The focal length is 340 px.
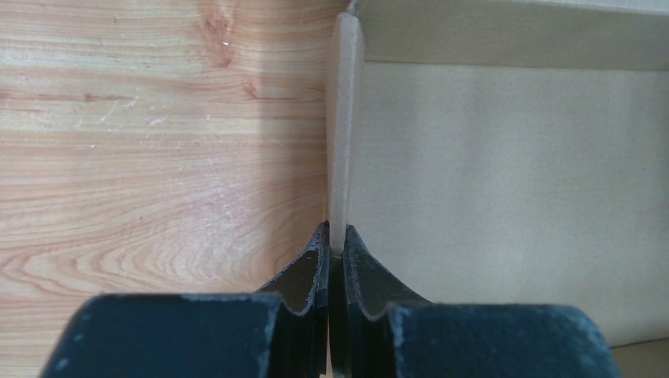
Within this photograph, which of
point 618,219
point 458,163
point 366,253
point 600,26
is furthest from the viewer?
point 618,219

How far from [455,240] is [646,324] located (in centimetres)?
15.4

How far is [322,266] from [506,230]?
147 mm

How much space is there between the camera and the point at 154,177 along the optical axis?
170 mm

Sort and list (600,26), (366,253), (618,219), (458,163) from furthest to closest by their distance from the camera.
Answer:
(618,219)
(458,163)
(600,26)
(366,253)

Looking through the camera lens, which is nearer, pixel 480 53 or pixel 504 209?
pixel 480 53

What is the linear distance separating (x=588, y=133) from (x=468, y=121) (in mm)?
80

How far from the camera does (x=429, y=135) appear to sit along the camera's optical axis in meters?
0.19

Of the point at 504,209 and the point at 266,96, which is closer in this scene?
the point at 266,96

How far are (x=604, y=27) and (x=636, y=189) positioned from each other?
4.77 inches

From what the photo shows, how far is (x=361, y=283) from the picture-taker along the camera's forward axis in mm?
85

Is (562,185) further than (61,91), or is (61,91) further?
(562,185)

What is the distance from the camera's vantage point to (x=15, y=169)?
15.9 centimetres

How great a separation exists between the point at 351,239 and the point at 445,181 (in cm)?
9.2

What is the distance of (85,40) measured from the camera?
16.0 cm

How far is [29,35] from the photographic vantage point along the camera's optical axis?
156mm

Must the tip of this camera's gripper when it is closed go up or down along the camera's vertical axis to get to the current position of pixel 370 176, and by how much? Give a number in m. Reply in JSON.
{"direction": "up", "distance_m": 0.026}

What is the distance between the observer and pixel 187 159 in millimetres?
172

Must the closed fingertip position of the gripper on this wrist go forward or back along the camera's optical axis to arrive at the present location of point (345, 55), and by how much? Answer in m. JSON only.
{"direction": "back", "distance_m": 0.037}

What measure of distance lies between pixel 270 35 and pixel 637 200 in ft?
0.81

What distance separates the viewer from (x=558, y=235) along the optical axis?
20.8 cm

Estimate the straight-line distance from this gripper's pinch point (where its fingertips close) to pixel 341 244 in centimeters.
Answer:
3.2

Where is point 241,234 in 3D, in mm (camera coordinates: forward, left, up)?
(180, 53, -22)

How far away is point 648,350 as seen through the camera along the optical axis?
22.2cm

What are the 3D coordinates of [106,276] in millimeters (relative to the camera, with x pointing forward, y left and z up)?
(170, 118, -42)

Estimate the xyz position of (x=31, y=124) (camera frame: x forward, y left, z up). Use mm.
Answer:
(158, 146, 32)

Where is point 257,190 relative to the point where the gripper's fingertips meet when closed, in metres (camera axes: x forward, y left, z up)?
(0.031, 0.042, 0.018)
